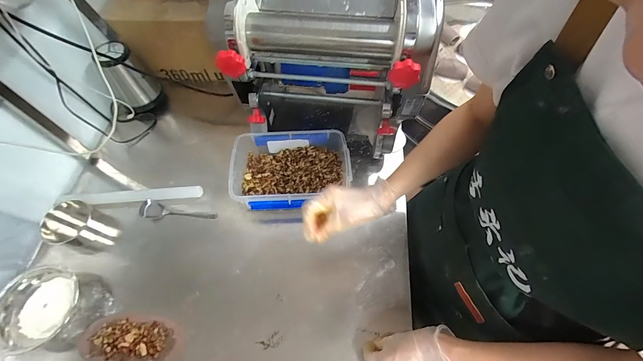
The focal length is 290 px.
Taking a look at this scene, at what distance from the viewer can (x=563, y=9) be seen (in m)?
0.230

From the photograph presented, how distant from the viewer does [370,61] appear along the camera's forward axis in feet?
1.597

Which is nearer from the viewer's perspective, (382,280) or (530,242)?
(530,242)

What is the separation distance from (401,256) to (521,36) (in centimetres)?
44.6

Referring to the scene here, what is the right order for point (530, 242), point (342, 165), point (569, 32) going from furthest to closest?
1. point (342, 165)
2. point (530, 242)
3. point (569, 32)

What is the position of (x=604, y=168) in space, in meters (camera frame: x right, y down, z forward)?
(0.203, -0.008, 0.205)

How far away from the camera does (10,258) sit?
559 mm

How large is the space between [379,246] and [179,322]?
420 millimetres

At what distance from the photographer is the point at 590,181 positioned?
21.5 cm

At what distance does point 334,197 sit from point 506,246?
8.64 inches

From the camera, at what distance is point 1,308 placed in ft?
1.627

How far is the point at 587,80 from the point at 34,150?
872mm

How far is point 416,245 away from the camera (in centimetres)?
63.1

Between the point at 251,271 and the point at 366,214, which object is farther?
the point at 251,271

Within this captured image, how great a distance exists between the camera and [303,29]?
460 millimetres

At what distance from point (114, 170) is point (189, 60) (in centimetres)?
36.3

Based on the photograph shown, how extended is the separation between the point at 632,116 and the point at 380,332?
0.490m

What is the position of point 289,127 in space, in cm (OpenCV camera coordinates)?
(-8.4, -14.1, 75.8)

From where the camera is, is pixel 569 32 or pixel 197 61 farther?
pixel 197 61

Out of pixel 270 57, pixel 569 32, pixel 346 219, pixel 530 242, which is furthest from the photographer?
pixel 270 57

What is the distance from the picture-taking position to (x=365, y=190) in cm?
43.0

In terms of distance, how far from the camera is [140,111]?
75.8cm

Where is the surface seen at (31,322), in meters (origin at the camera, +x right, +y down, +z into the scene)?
(-0.537, 0.263, 0.532)
